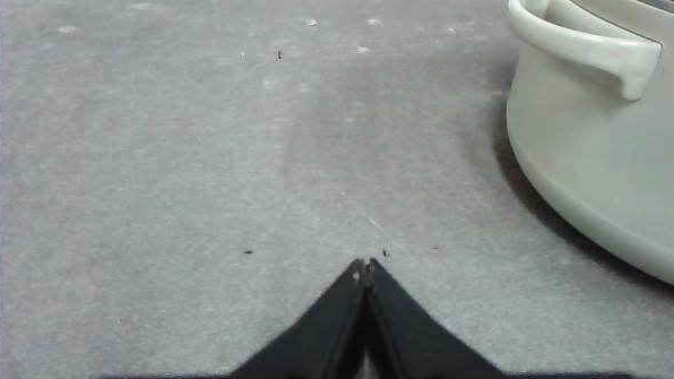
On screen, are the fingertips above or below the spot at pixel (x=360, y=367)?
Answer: Above.
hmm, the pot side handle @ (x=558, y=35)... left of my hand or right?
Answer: Right.
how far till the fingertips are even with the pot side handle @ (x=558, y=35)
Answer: 97 millimetres.
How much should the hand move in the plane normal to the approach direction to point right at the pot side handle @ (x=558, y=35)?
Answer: Right: 77 millimetres; up: 51 millimetres.
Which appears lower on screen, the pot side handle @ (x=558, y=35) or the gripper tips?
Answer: The gripper tips.
